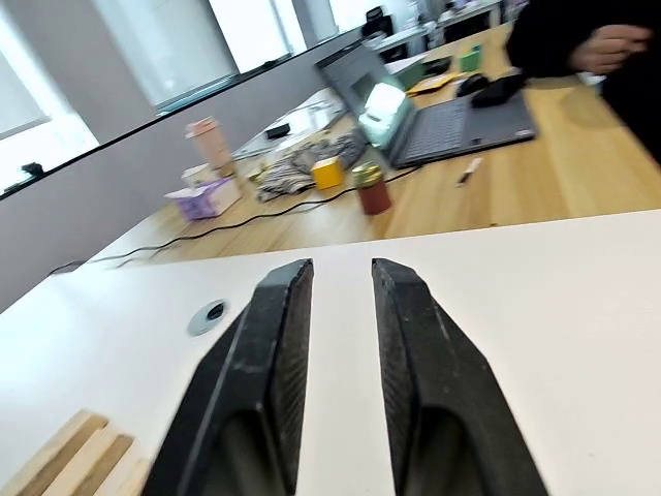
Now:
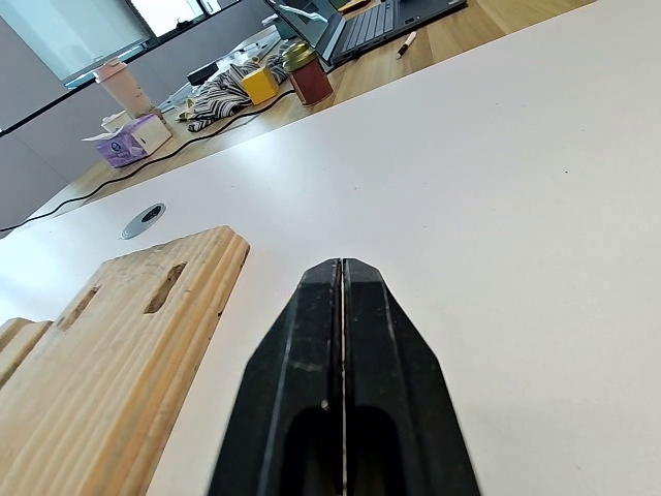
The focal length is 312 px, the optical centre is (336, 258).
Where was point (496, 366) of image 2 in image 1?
out of view
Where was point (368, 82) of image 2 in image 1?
[426, 210]
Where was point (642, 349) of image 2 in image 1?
out of view
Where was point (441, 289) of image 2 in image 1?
out of view
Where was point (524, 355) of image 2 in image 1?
out of view
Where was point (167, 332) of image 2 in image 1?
out of view
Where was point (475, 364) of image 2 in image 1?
out of view
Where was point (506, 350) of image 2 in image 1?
out of view
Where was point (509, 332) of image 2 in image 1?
out of view
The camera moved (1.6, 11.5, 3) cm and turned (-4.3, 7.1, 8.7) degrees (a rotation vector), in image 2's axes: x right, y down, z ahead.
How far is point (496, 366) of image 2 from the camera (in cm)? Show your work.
Match in image 1: out of view, so can't triangulate
Depth ≈ 11.4 cm
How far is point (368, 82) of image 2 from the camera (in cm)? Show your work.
Match in image 1: (426, 210)
Lens distortion: small
With the camera's turn undone = (426, 210) rotated by (4.3, -7.1, -8.7) degrees = (377, 177)
Disparity in y = 177 - 82 = 95 px
Pixels from centre = 177 - 258 = -81 px
Depth = (focal length * move down - pixels from centre * move ahead) / disparity = (312 * 11.5 - (-81) * 3) / 95 = (3588 - (-243)) / 95 = 3831 / 95 = 40.3 cm
